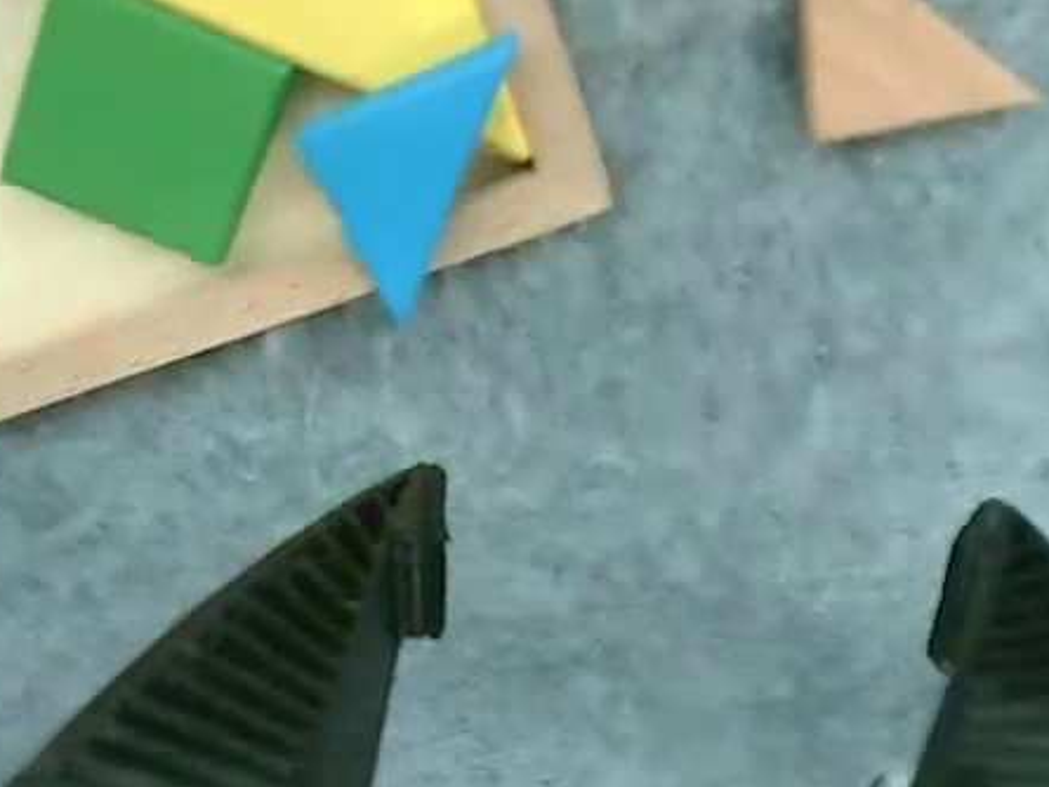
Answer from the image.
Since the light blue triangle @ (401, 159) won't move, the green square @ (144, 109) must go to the right in the image to meet it.
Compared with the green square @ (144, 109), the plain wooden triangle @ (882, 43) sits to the right in the photo.
